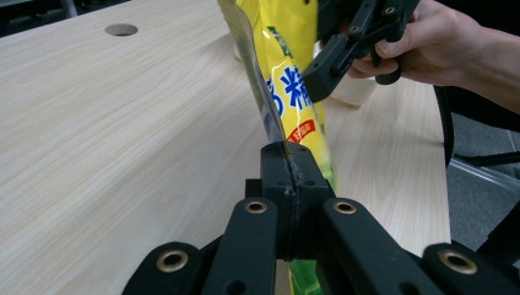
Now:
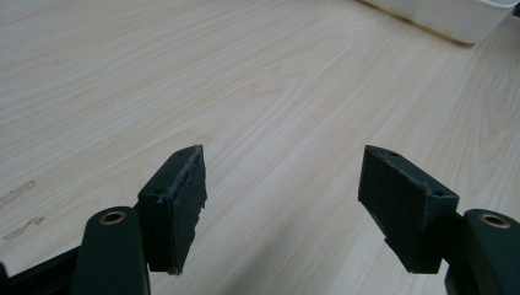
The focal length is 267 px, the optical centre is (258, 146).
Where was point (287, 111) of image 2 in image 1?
[196, 217]
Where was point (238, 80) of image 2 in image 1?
[143, 188]
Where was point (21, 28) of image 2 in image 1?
out of view
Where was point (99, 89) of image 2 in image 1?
out of view
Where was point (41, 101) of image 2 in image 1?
out of view
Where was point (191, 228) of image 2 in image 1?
on the gripper
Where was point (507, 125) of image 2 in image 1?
[391, 188]
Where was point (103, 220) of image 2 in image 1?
on the gripper
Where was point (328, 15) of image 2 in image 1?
[233, 90]
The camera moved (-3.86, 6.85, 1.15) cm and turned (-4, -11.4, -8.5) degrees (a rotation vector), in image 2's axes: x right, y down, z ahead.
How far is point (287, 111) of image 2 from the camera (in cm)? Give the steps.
Match in image 1: (196, 217)
Lens distortion: small
Corrected for the turn = (196, 217) rotated by (4, 11.4, 8.5) degrees = (243, 190)
Shift in y = 190 − 111 = 79 px
Pixels from centre = 190 − 146 = 44 px
Depth = (focal length × move down − pixels from centre × move ahead) ÷ shift = (267 × 6.85 − 44 × 1.15) ÷ 79 = (1828.95 − 50.6) ÷ 79 = 1778.35 ÷ 79 = 22.5 cm
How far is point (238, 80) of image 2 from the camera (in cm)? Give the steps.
Match in image 1: (143, 188)
Lens distortion: small
Corrected for the turn = (143, 188) rotated by (4, 11.4, 8.5) degrees = (199, 155)
Shift in y = 155 − 80 = 75 px
Pixels from centre = 155 − 146 = 9 px
Depth = (focal length × move down − pixels from centre × move ahead) ÷ shift = (267 × 6.85 − 9 × 1.15) ÷ 75 = (1828.95 − 10.35) ÷ 75 = 1818.6 ÷ 75 = 24.2 cm
